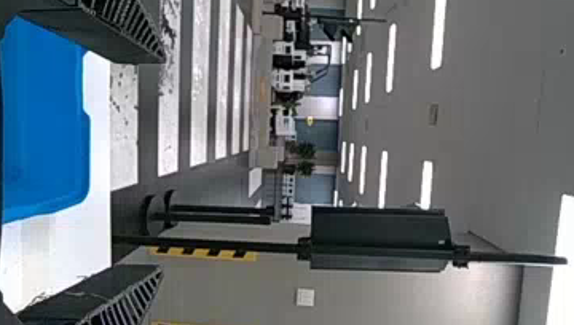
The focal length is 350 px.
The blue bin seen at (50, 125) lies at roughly 0.45 m from the camera.
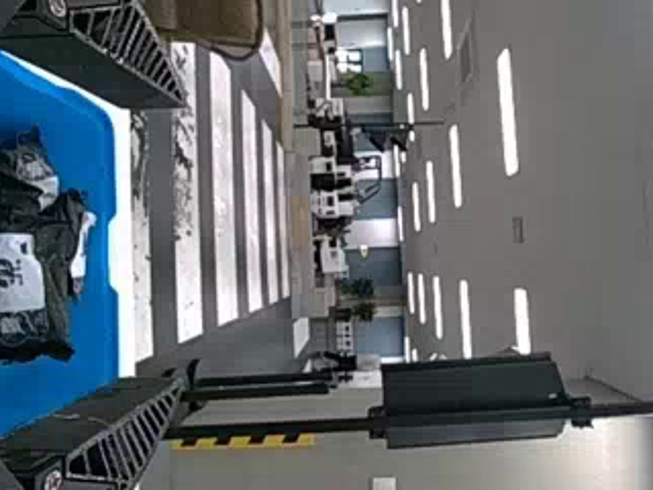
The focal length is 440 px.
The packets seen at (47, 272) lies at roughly 0.39 m from the camera.
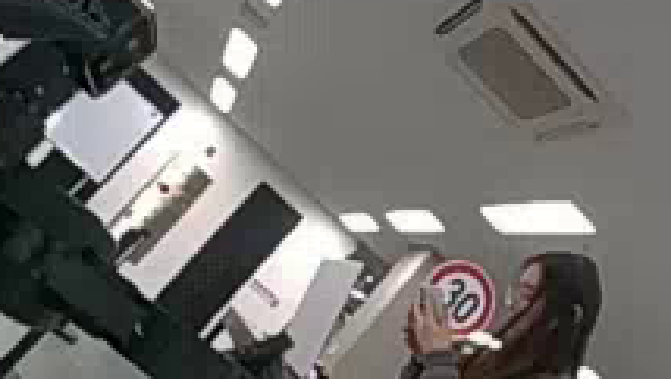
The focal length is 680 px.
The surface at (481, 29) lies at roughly 3.32 m from the camera.
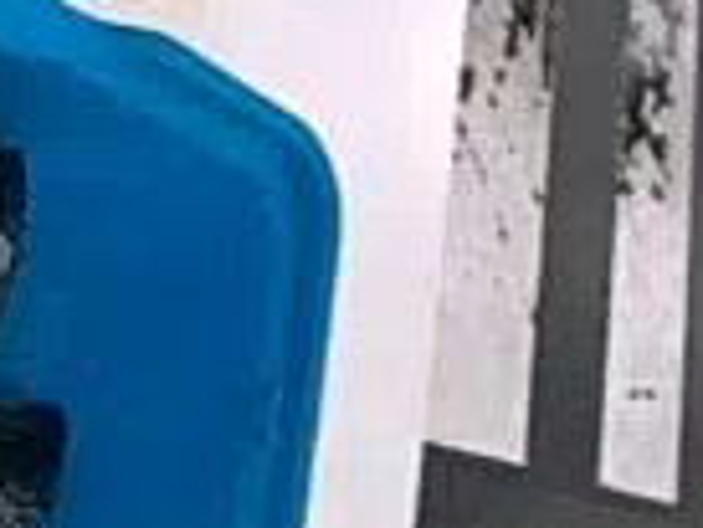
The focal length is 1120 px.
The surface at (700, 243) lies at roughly 2.94 m from the camera.
